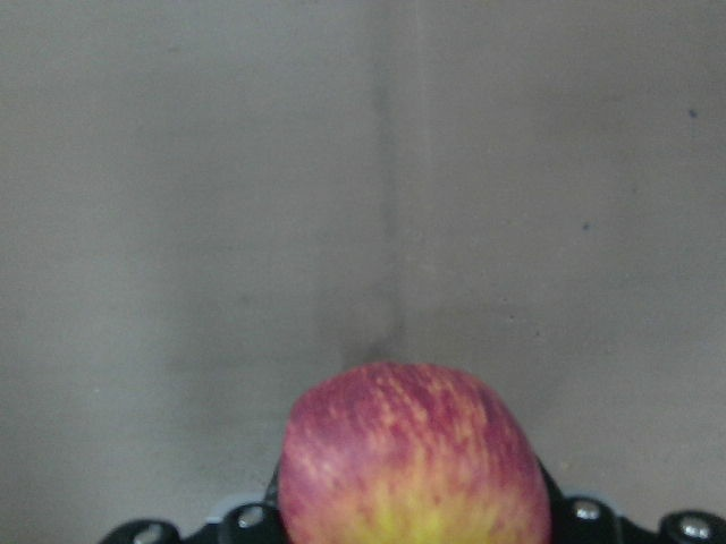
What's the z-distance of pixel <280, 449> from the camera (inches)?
7.0 inches

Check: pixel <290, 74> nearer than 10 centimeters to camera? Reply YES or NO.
NO

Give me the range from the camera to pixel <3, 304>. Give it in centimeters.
18.4 centimeters

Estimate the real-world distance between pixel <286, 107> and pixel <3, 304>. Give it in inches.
4.7 inches

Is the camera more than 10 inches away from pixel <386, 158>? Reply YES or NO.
NO

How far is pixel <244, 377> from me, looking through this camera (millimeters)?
179 millimeters

